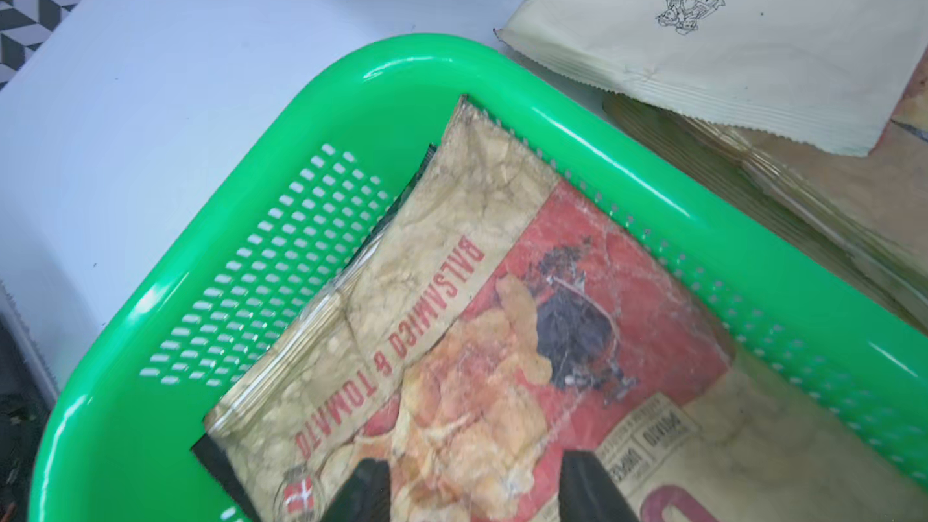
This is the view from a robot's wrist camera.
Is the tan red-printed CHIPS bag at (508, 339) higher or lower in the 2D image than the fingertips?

In the 2D image, the tan red-printed CHIPS bag at (508, 339) appears higher than the fingertips.

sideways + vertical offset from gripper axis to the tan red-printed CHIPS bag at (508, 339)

Move 27 millimeters right and 39 millimeters down.

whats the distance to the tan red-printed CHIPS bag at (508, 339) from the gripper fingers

96 millimeters from the fingertips.

